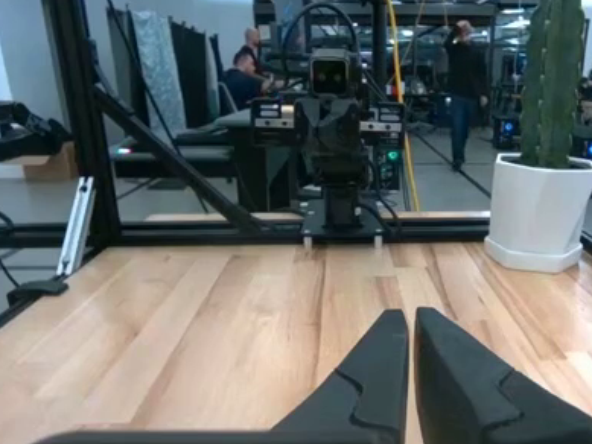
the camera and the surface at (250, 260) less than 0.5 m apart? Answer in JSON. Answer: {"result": false}
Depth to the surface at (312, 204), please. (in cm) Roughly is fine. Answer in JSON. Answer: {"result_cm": 85}
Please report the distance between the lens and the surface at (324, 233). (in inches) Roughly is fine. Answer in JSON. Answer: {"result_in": 30}
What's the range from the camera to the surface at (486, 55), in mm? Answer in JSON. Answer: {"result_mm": 5377}
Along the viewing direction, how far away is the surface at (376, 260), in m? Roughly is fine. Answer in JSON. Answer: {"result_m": 0.69}
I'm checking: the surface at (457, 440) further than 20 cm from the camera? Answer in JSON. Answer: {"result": false}
